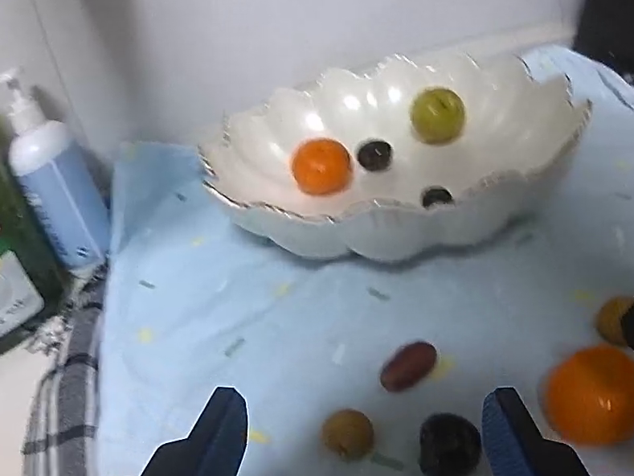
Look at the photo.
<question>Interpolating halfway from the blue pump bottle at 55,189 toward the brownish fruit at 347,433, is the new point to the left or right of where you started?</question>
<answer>right</answer>
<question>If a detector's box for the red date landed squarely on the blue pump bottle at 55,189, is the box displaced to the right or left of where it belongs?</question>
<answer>left</answer>
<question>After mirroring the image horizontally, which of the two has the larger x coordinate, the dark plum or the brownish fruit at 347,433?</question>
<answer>the brownish fruit</answer>
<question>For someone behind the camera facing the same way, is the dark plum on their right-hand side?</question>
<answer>yes</answer>
